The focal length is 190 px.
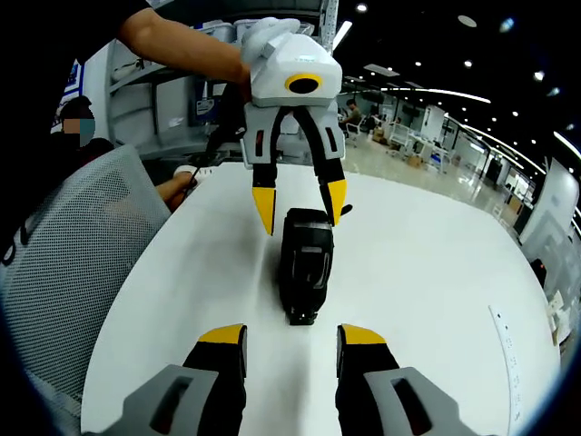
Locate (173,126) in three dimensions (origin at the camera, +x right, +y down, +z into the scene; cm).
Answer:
(-71.8, -62.7, 85.6)

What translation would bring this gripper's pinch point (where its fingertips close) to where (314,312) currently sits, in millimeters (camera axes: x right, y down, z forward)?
(16, 16, 49)

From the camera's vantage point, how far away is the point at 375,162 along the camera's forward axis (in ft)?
10.477

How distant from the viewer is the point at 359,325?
0.593ft

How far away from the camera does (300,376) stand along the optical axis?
0.137 meters

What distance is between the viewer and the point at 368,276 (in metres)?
0.236

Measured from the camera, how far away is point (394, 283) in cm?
22.8

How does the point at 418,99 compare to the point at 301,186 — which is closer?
the point at 301,186

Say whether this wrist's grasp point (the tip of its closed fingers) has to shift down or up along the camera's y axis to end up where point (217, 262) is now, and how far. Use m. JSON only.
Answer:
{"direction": "up", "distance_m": 0.023}

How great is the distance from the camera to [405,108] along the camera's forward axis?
13.253 feet

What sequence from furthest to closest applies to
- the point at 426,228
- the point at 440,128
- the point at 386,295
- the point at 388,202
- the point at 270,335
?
the point at 440,128
the point at 388,202
the point at 426,228
the point at 386,295
the point at 270,335

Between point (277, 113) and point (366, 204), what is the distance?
0.283 meters

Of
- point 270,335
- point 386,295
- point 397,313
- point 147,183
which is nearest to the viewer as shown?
point 270,335

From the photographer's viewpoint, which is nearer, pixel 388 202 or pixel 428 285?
pixel 428 285

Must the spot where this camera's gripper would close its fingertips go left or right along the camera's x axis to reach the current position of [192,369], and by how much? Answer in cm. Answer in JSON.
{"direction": "left", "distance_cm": 4.6}

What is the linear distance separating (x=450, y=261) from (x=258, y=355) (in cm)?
35.5

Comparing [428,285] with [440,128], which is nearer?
[428,285]

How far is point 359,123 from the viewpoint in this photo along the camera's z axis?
12.693 feet

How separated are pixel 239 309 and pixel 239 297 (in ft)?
0.049

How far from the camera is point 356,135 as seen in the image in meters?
3.998

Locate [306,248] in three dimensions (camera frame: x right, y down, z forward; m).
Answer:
(0.010, 0.014, 0.158)

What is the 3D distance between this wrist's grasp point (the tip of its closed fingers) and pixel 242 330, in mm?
46

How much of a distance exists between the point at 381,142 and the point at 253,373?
528.6 centimetres

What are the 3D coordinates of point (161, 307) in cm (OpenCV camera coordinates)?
(-15.0, 8.5, 16.7)

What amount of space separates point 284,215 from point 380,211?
20.4cm

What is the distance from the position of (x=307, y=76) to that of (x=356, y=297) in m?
0.228

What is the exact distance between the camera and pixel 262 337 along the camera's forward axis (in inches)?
6.49
